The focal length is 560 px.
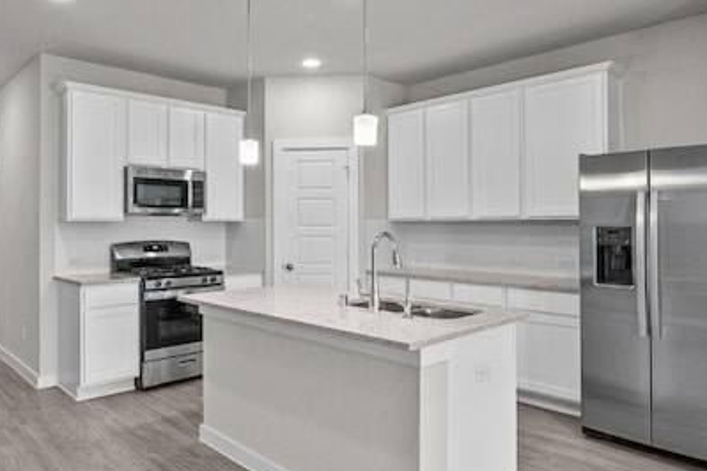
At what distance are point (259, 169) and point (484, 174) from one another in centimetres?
215

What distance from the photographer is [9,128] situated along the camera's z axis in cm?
521

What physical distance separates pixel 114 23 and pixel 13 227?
244 cm

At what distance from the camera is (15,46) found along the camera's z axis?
4.23 meters

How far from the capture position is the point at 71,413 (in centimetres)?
393

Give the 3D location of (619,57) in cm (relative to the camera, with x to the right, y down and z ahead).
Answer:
(203, -138, 443)

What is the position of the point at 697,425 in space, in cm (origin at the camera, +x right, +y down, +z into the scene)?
(188, 105, 333)

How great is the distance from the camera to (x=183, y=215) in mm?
5113

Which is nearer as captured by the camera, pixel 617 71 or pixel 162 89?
pixel 617 71

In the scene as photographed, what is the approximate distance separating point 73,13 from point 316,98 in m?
2.39

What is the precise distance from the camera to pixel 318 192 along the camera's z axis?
5362 mm

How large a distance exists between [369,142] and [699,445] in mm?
2497

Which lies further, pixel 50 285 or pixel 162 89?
pixel 162 89

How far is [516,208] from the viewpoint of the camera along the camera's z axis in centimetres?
466

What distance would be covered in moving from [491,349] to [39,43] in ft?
13.3

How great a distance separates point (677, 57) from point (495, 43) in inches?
49.9

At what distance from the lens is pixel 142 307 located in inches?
175

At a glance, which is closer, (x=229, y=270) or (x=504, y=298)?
(x=504, y=298)

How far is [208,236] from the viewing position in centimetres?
572

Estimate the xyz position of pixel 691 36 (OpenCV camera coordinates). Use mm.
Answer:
(2366, -1415, 4092)

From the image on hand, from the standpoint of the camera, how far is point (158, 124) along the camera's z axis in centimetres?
488
